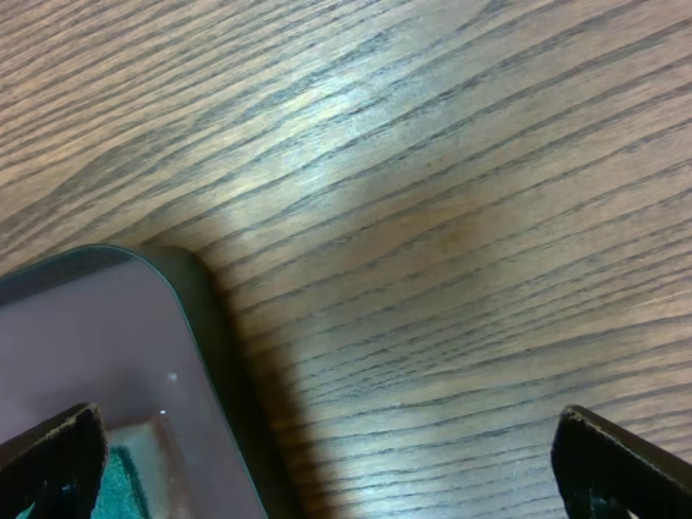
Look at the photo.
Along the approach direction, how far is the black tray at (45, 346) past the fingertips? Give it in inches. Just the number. 3.3
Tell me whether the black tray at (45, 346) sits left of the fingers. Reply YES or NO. YES
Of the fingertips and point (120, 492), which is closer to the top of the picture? the fingertips
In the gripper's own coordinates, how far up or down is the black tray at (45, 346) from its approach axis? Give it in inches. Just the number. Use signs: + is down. 1.6
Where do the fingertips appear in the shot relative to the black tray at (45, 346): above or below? below
